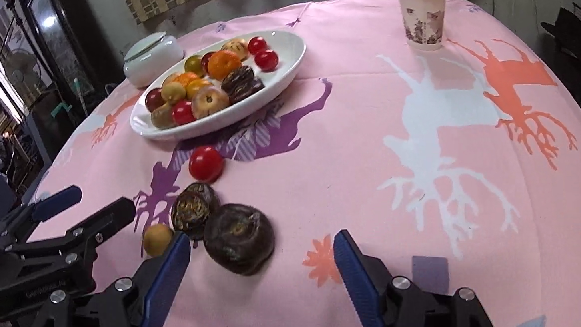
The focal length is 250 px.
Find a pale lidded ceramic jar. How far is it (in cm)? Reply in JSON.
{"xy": [152, 58], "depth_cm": 41.9}
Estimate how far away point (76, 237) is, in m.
0.099
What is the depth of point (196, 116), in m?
0.239
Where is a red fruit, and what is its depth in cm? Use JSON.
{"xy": [206, 163], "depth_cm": 20.1}
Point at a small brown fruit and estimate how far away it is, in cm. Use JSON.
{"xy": [157, 240], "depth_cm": 16.7}
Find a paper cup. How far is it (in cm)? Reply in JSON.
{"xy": [422, 16], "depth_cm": 20.5}
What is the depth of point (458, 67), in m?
0.197
